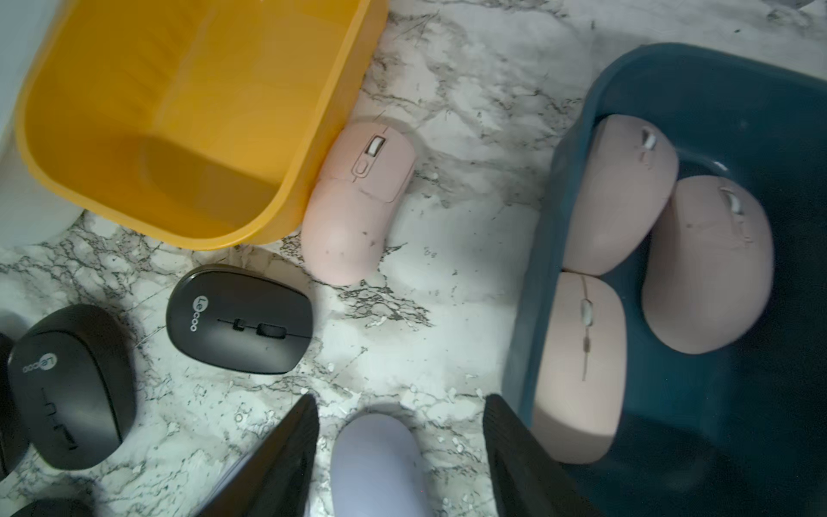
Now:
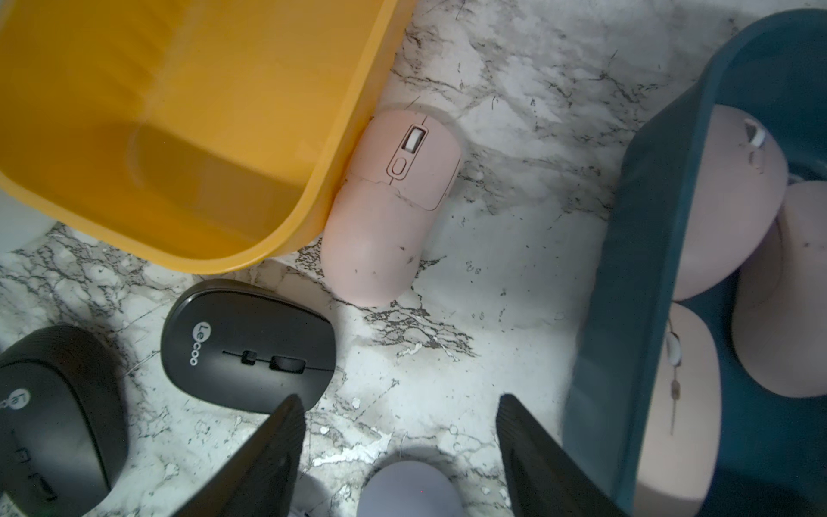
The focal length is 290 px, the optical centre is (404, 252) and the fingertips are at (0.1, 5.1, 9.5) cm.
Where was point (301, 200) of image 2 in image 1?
[278, 193]
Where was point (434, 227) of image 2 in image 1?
[396, 218]
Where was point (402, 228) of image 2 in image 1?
[365, 217]
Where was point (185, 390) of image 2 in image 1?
[186, 353]
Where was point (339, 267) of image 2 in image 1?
[315, 252]
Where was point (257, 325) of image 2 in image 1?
[247, 299]
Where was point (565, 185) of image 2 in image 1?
[506, 183]
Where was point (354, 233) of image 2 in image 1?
[326, 222]
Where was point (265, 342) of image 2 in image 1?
[253, 313]
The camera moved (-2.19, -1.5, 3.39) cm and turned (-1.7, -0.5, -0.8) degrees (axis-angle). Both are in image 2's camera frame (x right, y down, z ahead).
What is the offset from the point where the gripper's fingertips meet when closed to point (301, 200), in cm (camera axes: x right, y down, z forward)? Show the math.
Same point in image 1: (278, 193)
Lens distortion: small
Without the rotation = (278, 193) rotated by (1.7, 0.5, 0.8) degrees = (281, 182)
Shift in x = 281 − 301 = -20 px
Pixels from centre = 281 − 404 = -123 px
Depth = (focal length × move right − pixels from centre × move ahead) / shift = (290 × (-2.19) − (-123) × 3.39) / (-20) = (-635.1 − (-416.97)) / (-20) = -218.13 / (-20) = 10.9 cm
Right of the camera ≈ -3.8 cm
Down from the camera ≈ -1.8 cm
Offset = (right, down, depth) − fingertips = (-3.8, -1.8, 10.9) − (0.1, 5.1, 9.5) = (-3.9, -6.9, 1.4) cm
Between the fingers? no
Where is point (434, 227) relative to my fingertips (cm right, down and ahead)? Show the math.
Same point in image 1: (396, 218)
Lens distortion: small
Without the rotation = (396, 218) rotated by (1.7, 0.5, 0.8) degrees = (399, 209)
Shift in x = 399 − 434 = -35 px
Pixels from centre = 399 − 404 = -5 px
Depth = (focal length × move right − pixels from centre × move ahead) / shift = (290 × (-2.19) − (-5) × 3.39) / (-35) = (-635.1 − (-16.95)) / (-35) = -618.15 / (-35) = 17.7 cm
Right of the camera = (x − centre x) × depth / focal length = (434 − 404) × 17.7 / 290 = 1.8 cm
Down from the camera = (y − centre y) × depth / focal length = (227 − 252) × 17.7 / 290 = -1.5 cm
Offset = (right, down, depth) − fingertips = (1.8, -1.5, 17.7) − (0.1, 5.1, 9.5) = (1.7, -6.6, 8.2) cm
Between the fingers? no
